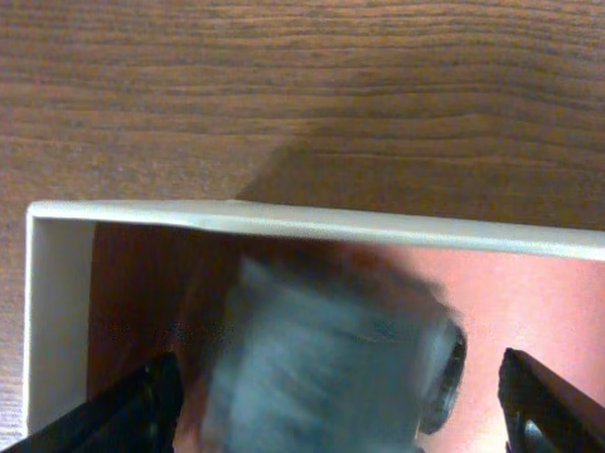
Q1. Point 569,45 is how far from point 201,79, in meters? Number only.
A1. 0.134

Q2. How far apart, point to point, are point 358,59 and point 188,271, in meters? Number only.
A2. 0.102

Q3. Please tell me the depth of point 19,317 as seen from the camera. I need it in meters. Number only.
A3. 0.179

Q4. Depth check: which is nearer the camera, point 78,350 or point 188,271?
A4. point 78,350

